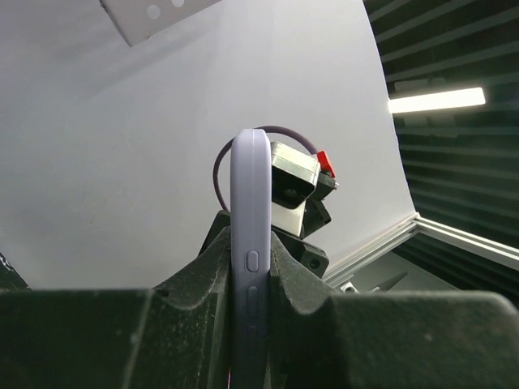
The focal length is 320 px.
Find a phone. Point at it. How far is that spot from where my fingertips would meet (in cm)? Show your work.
Where the fingertips would meet: pixel (249, 235), depth ≈ 14.9 cm
Phone: pixel (251, 165), depth ≈ 9.4 cm
Forward = object depth - fingertip depth = 9.4 - 14.9 = -5.5 cm
Right of the fingertips ≈ 0.1 cm
Down from the fingertips ≈ -2.7 cm
Distance = √(forward² + right² + down²) = √((-5.5)² + 0.1² + (-2.7)²) = 6.1 cm
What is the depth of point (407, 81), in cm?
232.4
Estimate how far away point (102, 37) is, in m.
0.637
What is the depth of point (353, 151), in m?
0.814
